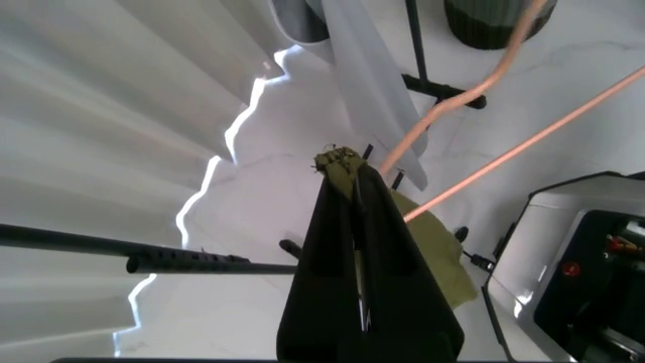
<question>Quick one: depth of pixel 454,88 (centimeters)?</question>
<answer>109.0cm</answer>
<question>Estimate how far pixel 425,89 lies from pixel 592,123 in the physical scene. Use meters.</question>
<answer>0.486m</answer>
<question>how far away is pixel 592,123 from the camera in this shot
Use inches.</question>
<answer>36.8in</answer>
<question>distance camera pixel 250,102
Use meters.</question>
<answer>1.431m</answer>
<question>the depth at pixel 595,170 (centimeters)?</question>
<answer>90.3cm</answer>
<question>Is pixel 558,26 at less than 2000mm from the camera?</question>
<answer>yes</answer>
